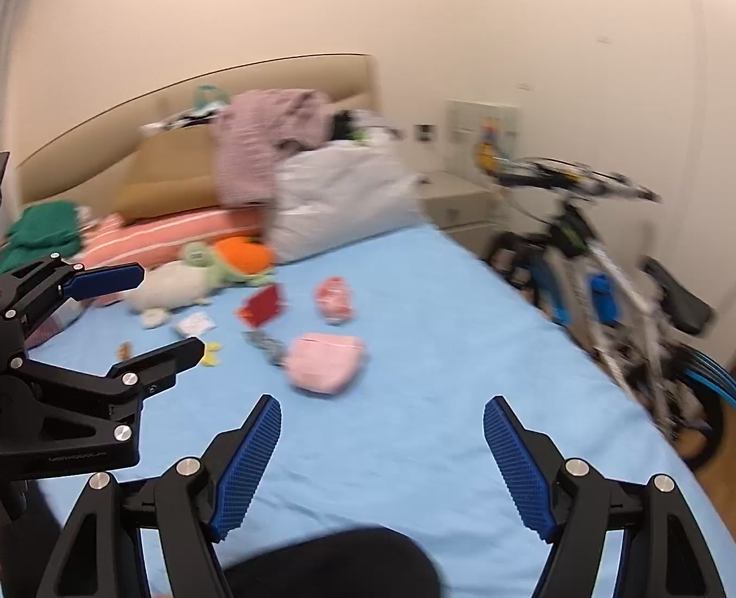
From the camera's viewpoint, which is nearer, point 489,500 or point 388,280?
point 489,500

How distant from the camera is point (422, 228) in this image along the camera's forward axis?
104.2 cm

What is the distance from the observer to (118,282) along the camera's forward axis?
6.67 inches

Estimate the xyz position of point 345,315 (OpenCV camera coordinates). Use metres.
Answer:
(-0.046, 0.034, 0.681)

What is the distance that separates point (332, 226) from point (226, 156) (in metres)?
0.36

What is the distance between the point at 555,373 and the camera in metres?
0.52

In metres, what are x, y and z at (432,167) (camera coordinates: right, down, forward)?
(0.336, -0.709, 1.664)

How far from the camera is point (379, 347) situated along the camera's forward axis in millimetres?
621

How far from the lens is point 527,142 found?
4.012 ft

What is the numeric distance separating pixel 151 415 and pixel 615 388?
0.86 metres

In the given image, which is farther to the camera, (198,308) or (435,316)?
(198,308)

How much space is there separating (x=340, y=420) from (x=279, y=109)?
811 millimetres

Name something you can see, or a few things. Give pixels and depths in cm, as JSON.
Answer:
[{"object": "blue bed sheet", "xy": [436, 314], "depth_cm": 69.1}, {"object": "crumpled pink packet", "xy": [335, 297], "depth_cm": 67.3}, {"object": "red wrapper", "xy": [263, 306], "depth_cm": 68.1}, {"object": "white scrap", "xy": [194, 324], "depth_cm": 71.0}, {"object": "bicycle", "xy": [604, 287], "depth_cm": 76.1}, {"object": "pink pouch", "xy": [326, 361], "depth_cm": 52.8}]

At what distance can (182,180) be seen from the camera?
77.9cm

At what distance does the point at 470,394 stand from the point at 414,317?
8.71 inches

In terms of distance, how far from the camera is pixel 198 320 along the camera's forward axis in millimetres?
721

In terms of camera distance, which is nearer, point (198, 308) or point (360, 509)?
point (360, 509)

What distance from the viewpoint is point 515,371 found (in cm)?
53.7
